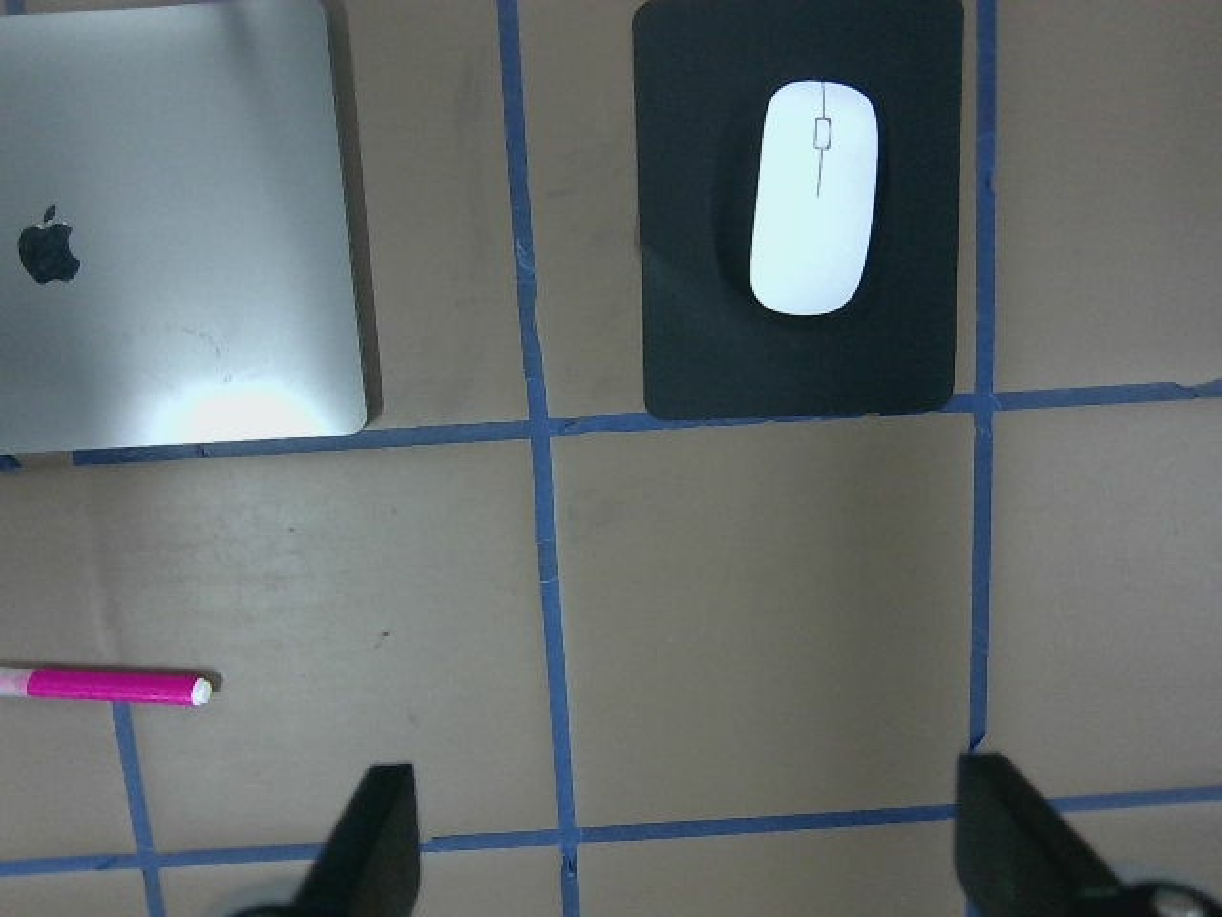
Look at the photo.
<question>How wide does the hand have to open to take the mouse? (in metres) Round it.</question>
<answer>about 0.06m</answer>
<question>Figure out the length of the mouse. (in metres) Round it.</question>
<answer>about 0.11m</answer>
<question>How far does the camera sit from the mouse? (in metres) Round it.</question>
<answer>about 0.44m</answer>
